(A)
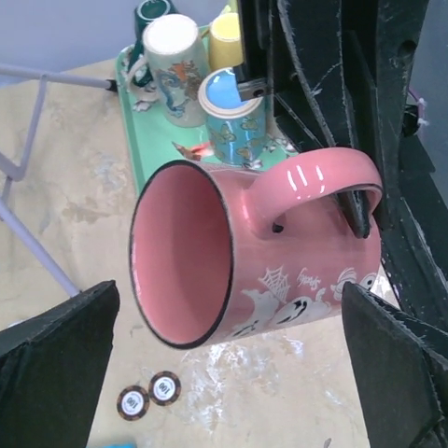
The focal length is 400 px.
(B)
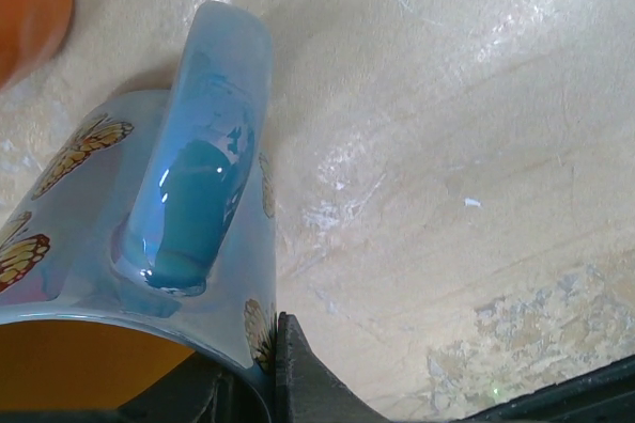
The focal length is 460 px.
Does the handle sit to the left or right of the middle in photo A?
Right.
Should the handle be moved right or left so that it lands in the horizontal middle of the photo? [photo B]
Right.
